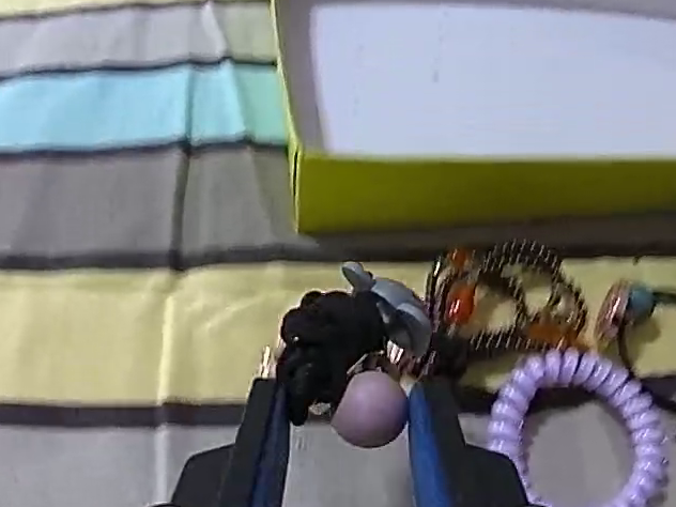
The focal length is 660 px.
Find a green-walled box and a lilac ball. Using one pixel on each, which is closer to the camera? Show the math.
Green-walled box: pixel (581, 194), depth ≈ 21.3 cm
Lilac ball: pixel (369, 413), depth ≈ 12.2 cm
Comparison: 12.2 < 21.3
Closer to the camera: lilac ball
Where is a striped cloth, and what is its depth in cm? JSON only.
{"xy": [35, 306], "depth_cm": 18.6}
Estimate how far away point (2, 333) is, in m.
0.179
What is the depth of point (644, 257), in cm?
21.7
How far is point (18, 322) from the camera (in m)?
0.181
